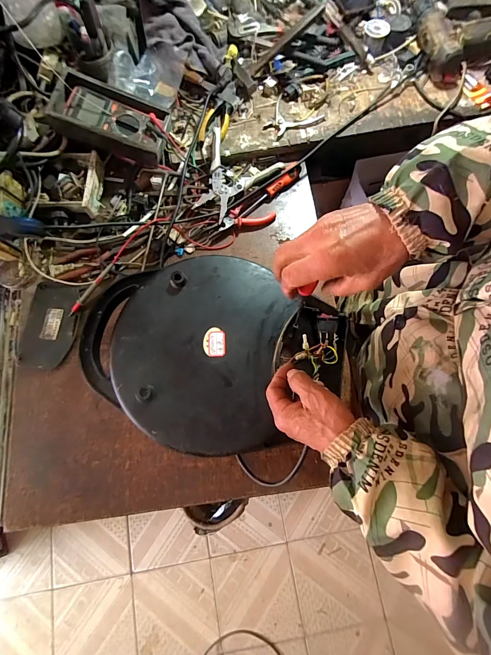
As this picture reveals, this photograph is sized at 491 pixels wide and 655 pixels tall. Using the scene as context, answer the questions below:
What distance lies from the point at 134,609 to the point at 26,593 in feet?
1.343

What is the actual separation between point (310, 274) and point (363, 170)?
1207mm

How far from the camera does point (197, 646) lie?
1034 millimetres

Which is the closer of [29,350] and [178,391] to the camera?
[178,391]

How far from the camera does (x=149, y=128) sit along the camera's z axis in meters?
0.608

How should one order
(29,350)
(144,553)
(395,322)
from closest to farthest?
(395,322) → (29,350) → (144,553)

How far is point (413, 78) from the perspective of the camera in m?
0.673

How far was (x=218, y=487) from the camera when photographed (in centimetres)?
49.0

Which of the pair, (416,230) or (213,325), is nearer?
(416,230)

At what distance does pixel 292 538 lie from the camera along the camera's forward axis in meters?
1.138

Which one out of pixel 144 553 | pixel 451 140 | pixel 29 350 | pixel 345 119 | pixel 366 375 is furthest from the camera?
pixel 144 553

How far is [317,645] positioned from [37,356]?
128.2cm

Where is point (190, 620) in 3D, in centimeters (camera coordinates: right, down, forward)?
(-19.1, 101.2, 106.0)

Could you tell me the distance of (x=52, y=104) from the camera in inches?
22.57

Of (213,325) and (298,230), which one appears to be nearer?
(213,325)

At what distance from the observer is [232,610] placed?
106.3 centimetres

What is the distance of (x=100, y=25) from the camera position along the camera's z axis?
61.3cm

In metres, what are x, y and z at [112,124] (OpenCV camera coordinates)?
(-0.259, -0.395, 0.598)

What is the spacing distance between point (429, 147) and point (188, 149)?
521 mm

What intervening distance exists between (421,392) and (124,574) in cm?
131.2

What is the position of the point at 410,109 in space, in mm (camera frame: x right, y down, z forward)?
(355, -471, 663)

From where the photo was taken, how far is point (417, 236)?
0.264 m

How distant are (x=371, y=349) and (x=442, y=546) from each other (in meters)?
0.243
